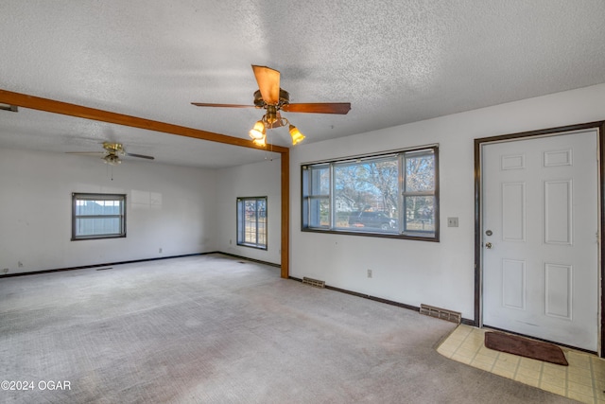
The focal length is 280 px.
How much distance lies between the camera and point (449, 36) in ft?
6.41

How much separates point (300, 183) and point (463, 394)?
3952 mm

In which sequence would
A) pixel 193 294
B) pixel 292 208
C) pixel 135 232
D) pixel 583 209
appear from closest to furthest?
pixel 583 209
pixel 193 294
pixel 292 208
pixel 135 232

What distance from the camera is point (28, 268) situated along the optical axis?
19.2ft

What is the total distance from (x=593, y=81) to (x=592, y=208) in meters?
1.18

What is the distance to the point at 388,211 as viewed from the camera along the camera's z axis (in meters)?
4.24

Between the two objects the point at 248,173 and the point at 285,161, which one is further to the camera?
the point at 248,173

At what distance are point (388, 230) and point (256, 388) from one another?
9.26ft

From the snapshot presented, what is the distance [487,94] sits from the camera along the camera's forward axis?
2.92m

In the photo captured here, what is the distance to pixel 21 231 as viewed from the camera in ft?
19.0

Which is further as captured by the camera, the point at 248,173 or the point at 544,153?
the point at 248,173

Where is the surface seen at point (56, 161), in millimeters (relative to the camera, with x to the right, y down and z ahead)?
(-5360, -885, 6137)

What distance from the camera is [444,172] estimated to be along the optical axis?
3602mm

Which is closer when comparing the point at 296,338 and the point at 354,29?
the point at 354,29

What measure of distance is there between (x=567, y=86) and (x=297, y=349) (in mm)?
3654

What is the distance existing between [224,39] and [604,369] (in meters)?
4.09

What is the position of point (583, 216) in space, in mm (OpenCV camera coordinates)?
(2736, 138, 2742)

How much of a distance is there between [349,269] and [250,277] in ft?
6.96

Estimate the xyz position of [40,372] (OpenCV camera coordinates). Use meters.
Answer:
(-2.22, 1.44, 2.39)

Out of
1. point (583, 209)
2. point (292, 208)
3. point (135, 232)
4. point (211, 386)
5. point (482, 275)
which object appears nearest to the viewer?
point (211, 386)

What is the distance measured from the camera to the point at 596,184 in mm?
2664

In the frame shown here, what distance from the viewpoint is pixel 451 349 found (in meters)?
2.77

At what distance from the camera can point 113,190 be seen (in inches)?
270
